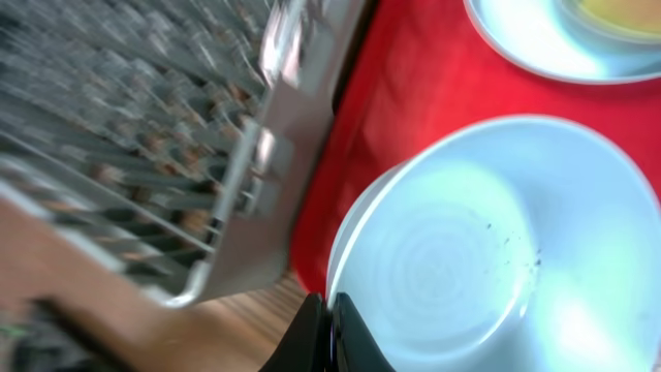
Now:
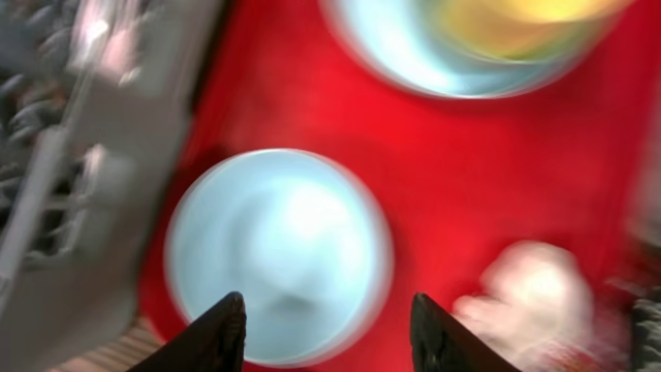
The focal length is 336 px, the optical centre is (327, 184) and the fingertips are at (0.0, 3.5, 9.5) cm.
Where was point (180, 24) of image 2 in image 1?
[331, 37]
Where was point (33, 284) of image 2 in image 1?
[234, 229]
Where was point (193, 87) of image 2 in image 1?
[335, 90]
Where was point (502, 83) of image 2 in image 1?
[655, 63]
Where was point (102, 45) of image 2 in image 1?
[282, 60]
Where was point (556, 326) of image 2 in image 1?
out of view
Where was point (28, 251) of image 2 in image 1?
[235, 205]
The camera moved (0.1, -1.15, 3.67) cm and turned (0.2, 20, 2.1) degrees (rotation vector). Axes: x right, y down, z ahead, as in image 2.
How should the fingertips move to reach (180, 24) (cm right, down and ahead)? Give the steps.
In image 1: (331, 37)
Lens distortion: small, but the shift is too small to rely on once the turn is undone
Depth ≈ 18.9 cm
Right of the camera ≈ -8.4 cm
Down from the camera ≈ -9.1 cm
From the fingertips = (right, down, depth) − fingertips = (-8.4, -9.1, 18.9) − (0.0, 3.5, 9.5) = (-8.4, -12.6, 9.4) cm
Would closing now pinch that exact spot? no
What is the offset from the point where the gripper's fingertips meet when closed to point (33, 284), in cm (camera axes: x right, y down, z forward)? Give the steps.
In image 1: (234, 229)
Lens distortion: too large to triangulate
Depth ≈ 15.4 cm
Right of the camera = (x − centre x) × depth ÷ focal length = (33 − 327) × 15.4 ÷ 336 = -13.5 cm
Down from the camera = (y − centre y) × depth ÷ focal length = (284 − 184) × 15.4 ÷ 336 = 4.6 cm
From the fingertips = (right, down, depth) − fingertips = (-13.5, 4.6, 15.4) − (0.0, 3.5, 9.5) = (-13.5, 1.1, 5.9) cm
Would closing now pinch that exact spot? no
